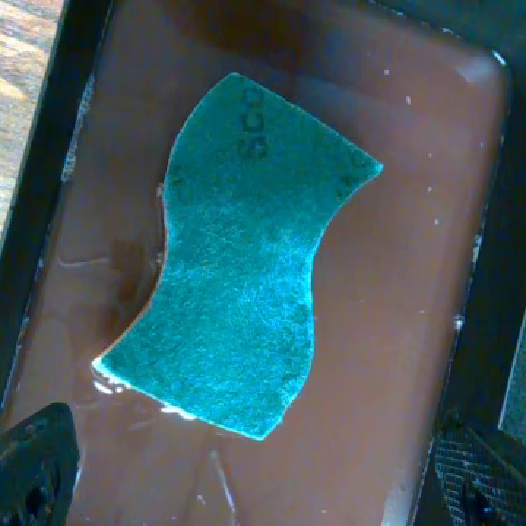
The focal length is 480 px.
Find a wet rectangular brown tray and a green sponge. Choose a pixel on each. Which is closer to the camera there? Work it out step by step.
Wet rectangular brown tray: pixel (440, 79), depth ≈ 20.6 cm
Green sponge: pixel (265, 170), depth ≈ 16.7 cm
Depths: 16.7 < 20.6
Closer: green sponge
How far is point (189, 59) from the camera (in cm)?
18.3
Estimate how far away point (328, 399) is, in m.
0.200
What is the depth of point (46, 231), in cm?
16.9
